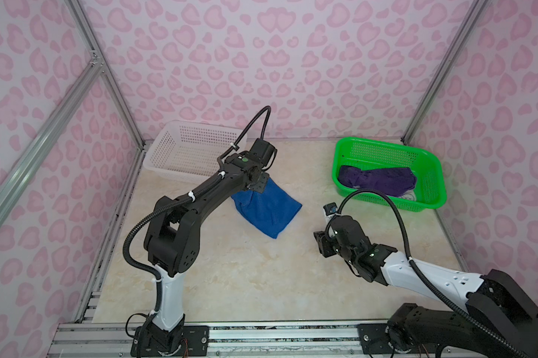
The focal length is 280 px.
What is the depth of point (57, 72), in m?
0.785
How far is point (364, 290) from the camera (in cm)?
83.6
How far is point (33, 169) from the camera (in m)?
0.656
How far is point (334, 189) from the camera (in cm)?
105.7
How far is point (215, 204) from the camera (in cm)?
58.2
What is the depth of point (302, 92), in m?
1.086
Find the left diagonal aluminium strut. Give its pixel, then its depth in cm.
(89, 73), 88.1 cm
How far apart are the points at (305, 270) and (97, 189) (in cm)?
75.7
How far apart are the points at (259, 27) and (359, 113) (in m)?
0.546
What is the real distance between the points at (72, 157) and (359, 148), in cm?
100.5
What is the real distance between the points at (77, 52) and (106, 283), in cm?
72.5
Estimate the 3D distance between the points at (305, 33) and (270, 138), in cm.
47.4
